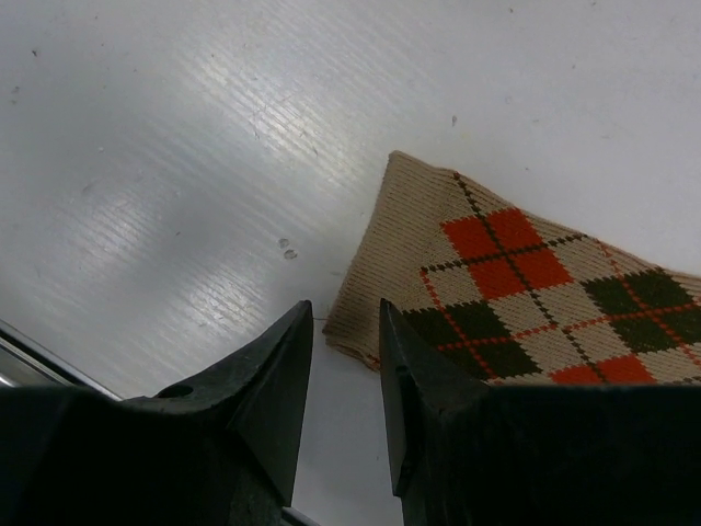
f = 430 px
the spot at pixel 572,479 z distance from camera: 3 cm
depth to the spot at pixel 183,266: 16 cm
the spot at pixel 526,350 z-depth: 17 cm
closer one (the spot at pixel 318,408, the spot at pixel 399,374): the spot at pixel 399,374
depth of the spot at pixel 460,236: 17 cm
